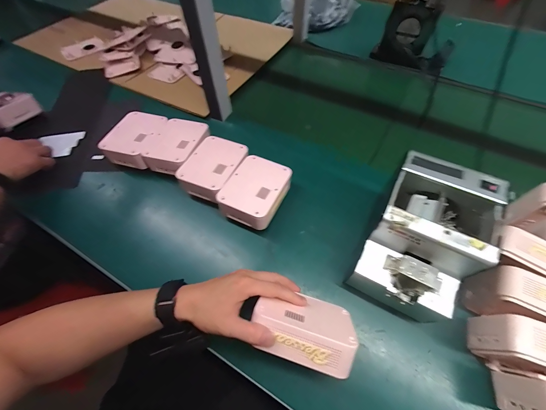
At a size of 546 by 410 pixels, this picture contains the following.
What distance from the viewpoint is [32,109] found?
22.81 inches

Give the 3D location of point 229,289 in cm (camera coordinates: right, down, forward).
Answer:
(-5.6, 10.9, 31.4)

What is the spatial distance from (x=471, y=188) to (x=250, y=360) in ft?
1.223

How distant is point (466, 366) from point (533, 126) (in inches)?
28.22

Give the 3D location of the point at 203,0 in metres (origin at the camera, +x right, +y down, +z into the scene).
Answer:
(-0.116, -0.340, 0.405)

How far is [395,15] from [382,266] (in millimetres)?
703

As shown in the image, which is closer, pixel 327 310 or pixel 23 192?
pixel 327 310

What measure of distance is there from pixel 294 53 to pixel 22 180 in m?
0.798

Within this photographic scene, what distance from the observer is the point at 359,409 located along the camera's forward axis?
0.320 m

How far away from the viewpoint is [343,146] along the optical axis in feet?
1.883

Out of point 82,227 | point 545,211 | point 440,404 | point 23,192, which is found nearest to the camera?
point 440,404

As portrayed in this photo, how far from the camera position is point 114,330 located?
1.004ft

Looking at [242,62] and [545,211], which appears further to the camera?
[242,62]

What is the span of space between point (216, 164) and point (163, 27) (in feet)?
2.145

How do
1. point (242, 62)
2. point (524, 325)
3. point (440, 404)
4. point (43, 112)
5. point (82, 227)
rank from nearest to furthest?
point (524, 325) → point (440, 404) → point (82, 227) → point (43, 112) → point (242, 62)

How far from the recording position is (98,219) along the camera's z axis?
0.555 m

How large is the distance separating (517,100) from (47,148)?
3.880 feet

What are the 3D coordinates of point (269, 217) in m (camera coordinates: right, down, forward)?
(-0.006, 0.021, 0.428)

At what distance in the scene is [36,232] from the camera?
0.529 m

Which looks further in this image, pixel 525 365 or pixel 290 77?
pixel 290 77

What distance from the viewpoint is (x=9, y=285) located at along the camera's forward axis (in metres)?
0.564

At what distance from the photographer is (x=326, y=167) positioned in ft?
1.862

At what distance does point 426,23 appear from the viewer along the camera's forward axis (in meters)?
0.653
